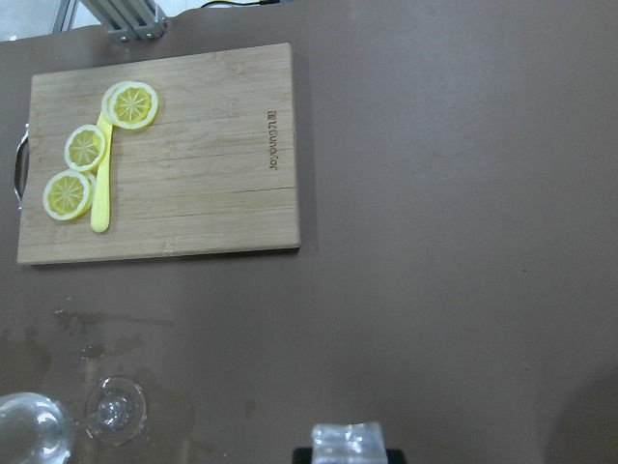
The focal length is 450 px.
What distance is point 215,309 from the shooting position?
48.4 cm

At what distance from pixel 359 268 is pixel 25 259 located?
38.1 cm

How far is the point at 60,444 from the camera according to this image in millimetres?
339

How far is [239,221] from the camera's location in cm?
48.3

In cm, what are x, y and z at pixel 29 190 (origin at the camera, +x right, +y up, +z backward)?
(-33.2, 4.7, -52.7)

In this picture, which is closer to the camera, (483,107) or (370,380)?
(370,380)

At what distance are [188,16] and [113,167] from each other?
21.3 cm

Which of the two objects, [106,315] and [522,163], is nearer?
[522,163]

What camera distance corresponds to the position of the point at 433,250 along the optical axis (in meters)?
0.464

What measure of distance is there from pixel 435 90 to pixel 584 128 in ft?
0.522

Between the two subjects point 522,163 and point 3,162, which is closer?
point 522,163

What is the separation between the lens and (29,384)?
0.498 meters

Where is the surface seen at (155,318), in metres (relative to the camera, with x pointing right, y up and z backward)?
(-0.170, -0.097, -0.492)

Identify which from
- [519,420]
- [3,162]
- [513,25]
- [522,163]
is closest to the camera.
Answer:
[519,420]

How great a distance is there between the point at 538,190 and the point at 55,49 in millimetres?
611

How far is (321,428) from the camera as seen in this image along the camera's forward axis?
0.471 ft

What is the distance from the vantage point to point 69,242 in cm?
50.7

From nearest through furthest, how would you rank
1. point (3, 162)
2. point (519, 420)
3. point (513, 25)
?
point (519, 420), point (513, 25), point (3, 162)

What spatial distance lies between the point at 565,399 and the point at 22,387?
0.569 metres

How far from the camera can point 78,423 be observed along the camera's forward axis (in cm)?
48.1

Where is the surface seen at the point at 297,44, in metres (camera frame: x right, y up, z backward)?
(-0.015, 0.221, -0.532)

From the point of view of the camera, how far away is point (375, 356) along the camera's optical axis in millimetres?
452

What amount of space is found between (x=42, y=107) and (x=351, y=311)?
0.449 m
